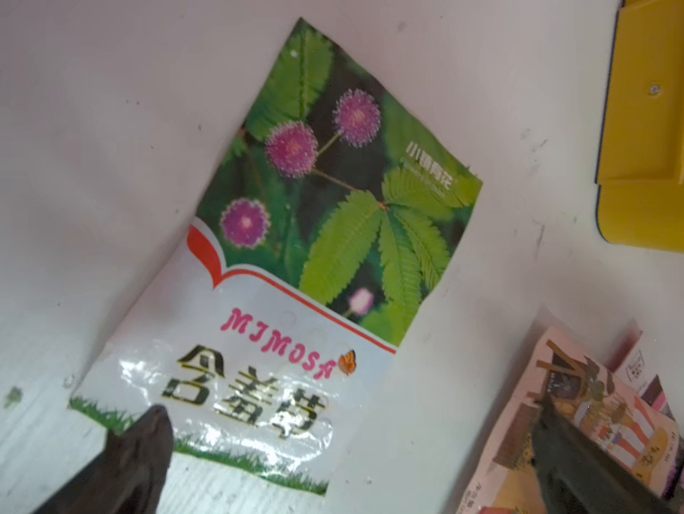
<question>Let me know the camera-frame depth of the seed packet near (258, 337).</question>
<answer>5.5 in</answer>
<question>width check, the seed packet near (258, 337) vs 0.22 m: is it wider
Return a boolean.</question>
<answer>false</answer>
